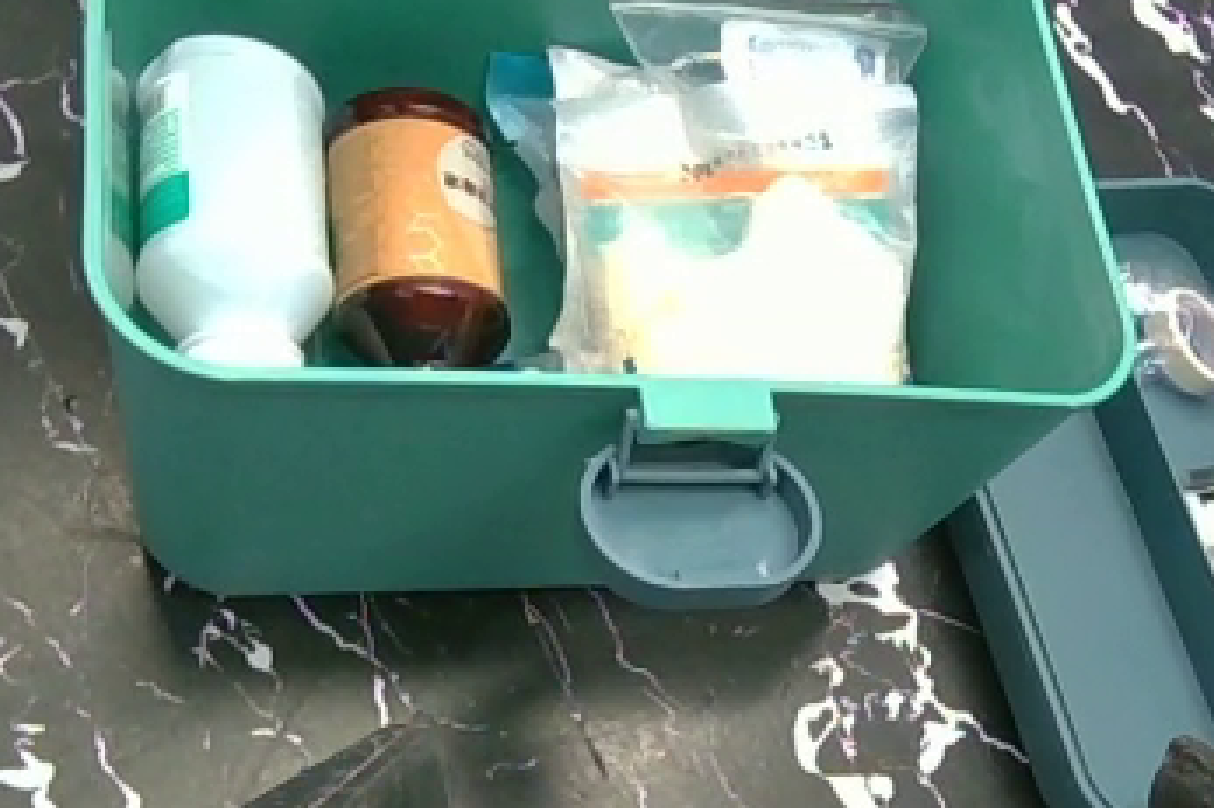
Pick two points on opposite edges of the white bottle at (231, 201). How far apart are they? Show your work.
Physical span ≈ 4.2 cm
Endpoints: (141, 201), (323, 201)
Span in the image = 323 − 141 = 182 px
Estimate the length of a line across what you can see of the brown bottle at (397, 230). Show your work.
Physical span ≈ 4.0 cm
Endpoints: (333, 236), (493, 222)
Span in the image = √((493 − 333)² + (236 − 222)²) = 161 px
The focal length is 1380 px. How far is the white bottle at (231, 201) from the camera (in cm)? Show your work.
Depth = focal length × physical span / span in the image = 1380 × 4.2 / 182 = 31.8 cm
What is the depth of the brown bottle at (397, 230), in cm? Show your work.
Depth = focal length × physical span / span in the image = 1380 × 4.0 / 161 = 34.3 cm
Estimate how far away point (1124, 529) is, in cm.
45.2
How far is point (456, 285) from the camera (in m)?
0.344
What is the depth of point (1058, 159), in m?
0.333
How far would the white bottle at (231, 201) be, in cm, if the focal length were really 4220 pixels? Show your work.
Depth = focal length × physical span / span in the image = 4220 × 4.2 / 182 = 97.4 cm
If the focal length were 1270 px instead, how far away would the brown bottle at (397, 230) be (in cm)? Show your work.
Depth = focal length × physical span / span in the image = 1270 × 4.0 / 161 = 31.6 cm
